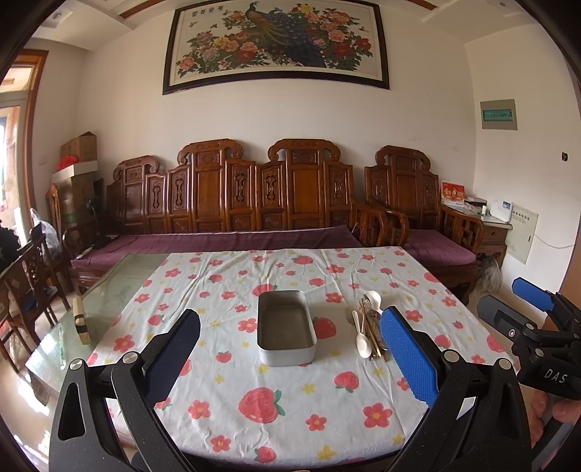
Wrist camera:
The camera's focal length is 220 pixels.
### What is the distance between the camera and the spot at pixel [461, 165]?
Roughly 1.53 m

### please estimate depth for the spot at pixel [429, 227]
Roughly 1.60 m

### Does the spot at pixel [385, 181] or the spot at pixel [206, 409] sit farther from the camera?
The spot at pixel [385, 181]

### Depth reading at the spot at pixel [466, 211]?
Roughly 1.37 m

